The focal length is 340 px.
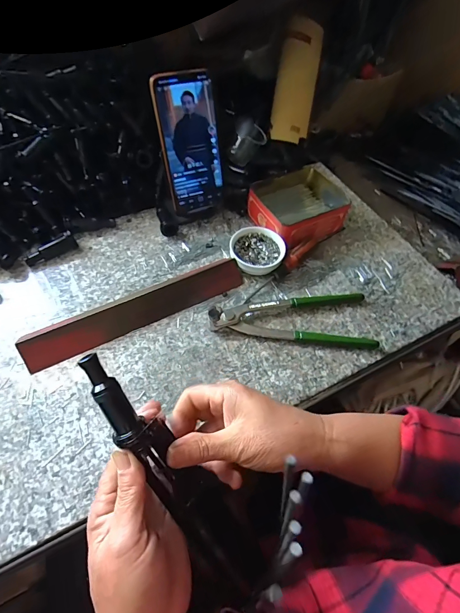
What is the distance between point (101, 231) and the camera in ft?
1.579

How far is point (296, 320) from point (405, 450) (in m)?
0.185

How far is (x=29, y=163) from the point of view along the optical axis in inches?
18.07

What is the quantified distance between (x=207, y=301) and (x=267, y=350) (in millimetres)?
97

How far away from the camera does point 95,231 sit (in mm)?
481

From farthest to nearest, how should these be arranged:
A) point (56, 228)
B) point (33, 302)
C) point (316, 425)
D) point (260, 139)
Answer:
point (260, 139), point (56, 228), point (33, 302), point (316, 425)

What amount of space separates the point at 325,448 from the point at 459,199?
0.517 metres

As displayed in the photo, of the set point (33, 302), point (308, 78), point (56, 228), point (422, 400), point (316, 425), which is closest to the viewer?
point (316, 425)

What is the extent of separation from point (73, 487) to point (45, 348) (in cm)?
14.5

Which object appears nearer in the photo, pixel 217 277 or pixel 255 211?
pixel 217 277

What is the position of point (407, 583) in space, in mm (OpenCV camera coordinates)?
(107, 166, 201)

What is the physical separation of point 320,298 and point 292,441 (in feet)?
0.749

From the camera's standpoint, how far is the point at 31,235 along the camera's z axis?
0.449m

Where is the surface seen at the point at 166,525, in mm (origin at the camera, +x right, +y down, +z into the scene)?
(-47, 163, 249)

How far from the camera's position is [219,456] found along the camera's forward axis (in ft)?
0.818

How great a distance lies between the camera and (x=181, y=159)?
44.2 centimetres

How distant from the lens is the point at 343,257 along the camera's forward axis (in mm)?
480

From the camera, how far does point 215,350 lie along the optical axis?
0.383 metres

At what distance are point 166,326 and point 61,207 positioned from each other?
24.7cm

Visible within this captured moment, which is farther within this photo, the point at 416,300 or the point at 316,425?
the point at 416,300

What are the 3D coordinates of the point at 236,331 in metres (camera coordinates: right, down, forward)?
(0.008, 0.030, 0.396)

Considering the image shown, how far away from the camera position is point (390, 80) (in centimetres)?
65.8

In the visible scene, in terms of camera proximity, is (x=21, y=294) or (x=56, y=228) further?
(x=56, y=228)
